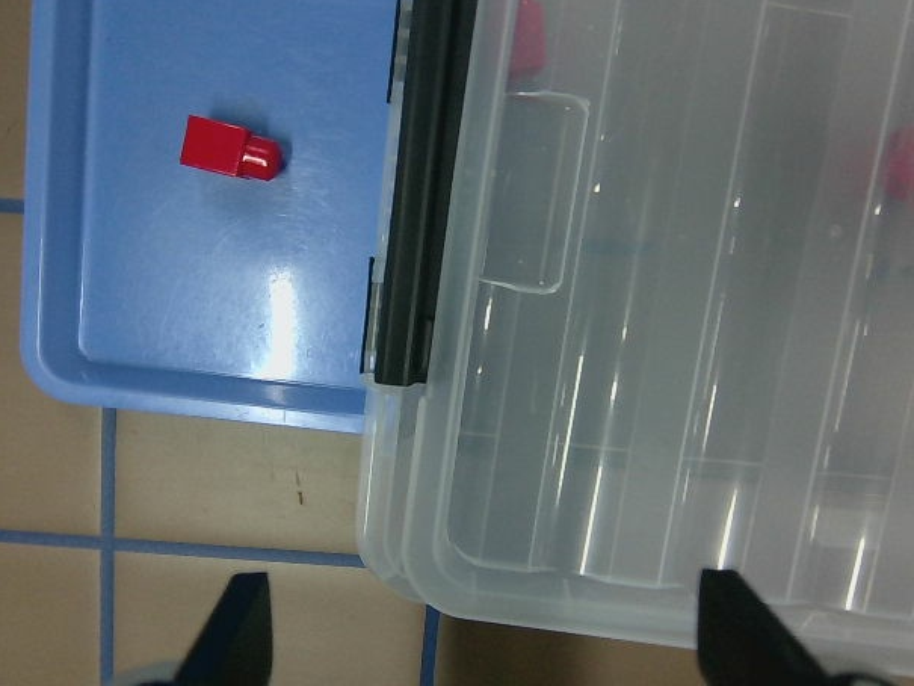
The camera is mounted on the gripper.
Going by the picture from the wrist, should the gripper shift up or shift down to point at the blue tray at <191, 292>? Up.
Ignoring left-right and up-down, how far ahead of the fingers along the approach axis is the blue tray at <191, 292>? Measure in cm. 32 centimeters.
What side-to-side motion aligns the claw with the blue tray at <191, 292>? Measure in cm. Left: 18 centimeters.
